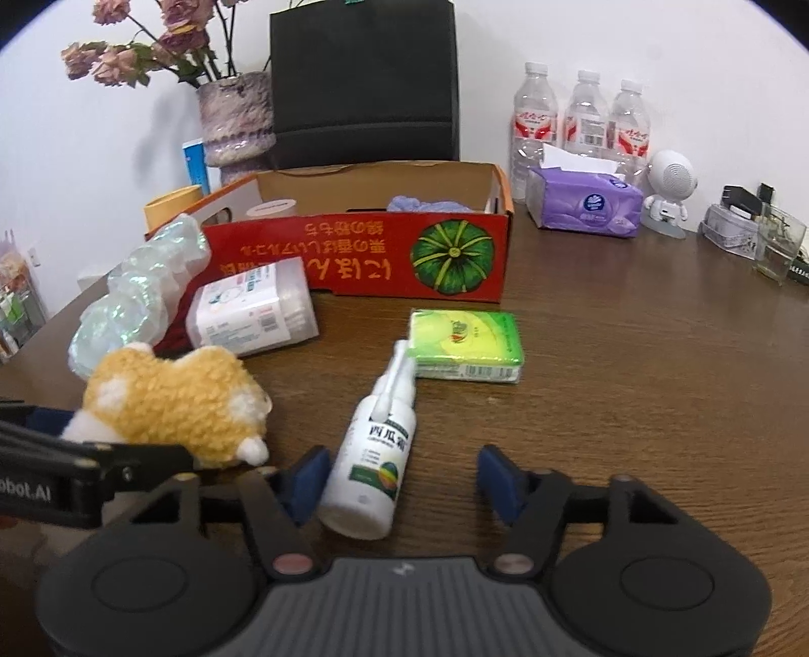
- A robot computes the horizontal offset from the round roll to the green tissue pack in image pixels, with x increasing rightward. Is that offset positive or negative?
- Positive.
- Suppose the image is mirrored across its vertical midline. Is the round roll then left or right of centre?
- Right.
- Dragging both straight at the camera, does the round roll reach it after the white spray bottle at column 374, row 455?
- Yes.
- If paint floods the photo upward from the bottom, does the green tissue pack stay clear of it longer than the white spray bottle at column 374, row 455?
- Yes.
